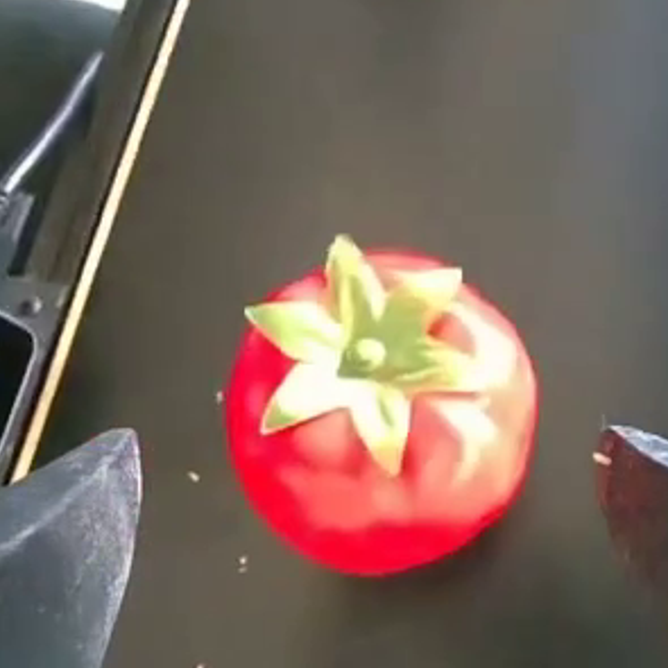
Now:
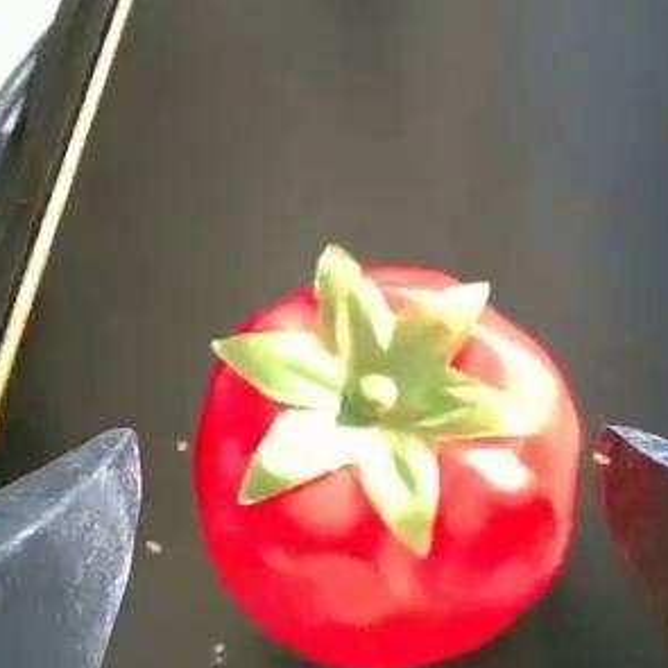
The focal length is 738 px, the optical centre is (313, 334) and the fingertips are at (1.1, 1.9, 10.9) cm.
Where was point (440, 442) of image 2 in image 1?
[414, 393]
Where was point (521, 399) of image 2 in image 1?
[482, 363]
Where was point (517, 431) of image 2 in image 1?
[476, 387]
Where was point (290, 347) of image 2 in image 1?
[304, 315]
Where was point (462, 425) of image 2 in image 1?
[431, 380]
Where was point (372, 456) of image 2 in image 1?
[362, 401]
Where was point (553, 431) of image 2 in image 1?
[508, 390]
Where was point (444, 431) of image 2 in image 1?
[418, 384]
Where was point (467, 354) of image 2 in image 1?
[442, 325]
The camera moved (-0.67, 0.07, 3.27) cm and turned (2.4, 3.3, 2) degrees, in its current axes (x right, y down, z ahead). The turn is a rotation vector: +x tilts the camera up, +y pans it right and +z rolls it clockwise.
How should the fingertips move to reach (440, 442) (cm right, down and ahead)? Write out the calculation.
Match in image 1: (414, 393)
Lens distortion: small
Without the rotation = (414, 393) rotated by (-2.4, -3.3, -2) degrees = (374, 421)
Parallax in x = 374 - 440 = -66 px
Pixels from centre = 374 - 313 = 61 px
Depth = (focal length * move right - pixels from centre * move ahead) / parallax = (738 * (-0.67) - 61 * 3.27) / (-66) = (-494.46 - 199.47) / (-66) = -693.93 / (-66) = 10.5 cm
Right of the camera = (x - centre x) * depth / focal length = (440 - 313) * 10.5 / 738 = 1.8 cm
Down from the camera = (y - centre y) * depth / focal length = (442 - 334) * 10.5 / 738 = 1.5 cm
Offset = (right, down, depth) - fingertips = (1.8, 1.5, 10.5) - (1.1, 1.9, 10.9) = (0.7, -0.4, -0.4) cm
Between the fingers? yes
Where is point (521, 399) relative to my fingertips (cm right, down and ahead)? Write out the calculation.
Match in image 1: (482, 363)
Lens distortion: small
Without the rotation = (482, 363) rotated by (-2.4, -3.3, -2) degrees = (440, 388)
Parallax in x = 440 - 521 = -81 px
Pixels from centre = 440 - 313 = 127 px
Depth = (focal length * move right - pixels from centre * move ahead) / parallax = (738 * (-0.67) - 127 * 3.27) / (-81) = (-494.46 - 415.29) / (-81) = -909.75 / (-81) = 11.2 cm
Right of the camera = (x - centre x) * depth / focal length = (521 - 313) * 11.2 / 738 = 3.2 cm
Down from the camera = (y - centre y) * depth / focal length = (399 - 334) * 11.2 / 738 = 1.0 cm
Offset = (right, down, depth) - fingertips = (3.2, 1.0, 11.2) - (1.1, 1.9, 10.9) = (2.1, -0.9, 0.3) cm
Between the fingers? maybe
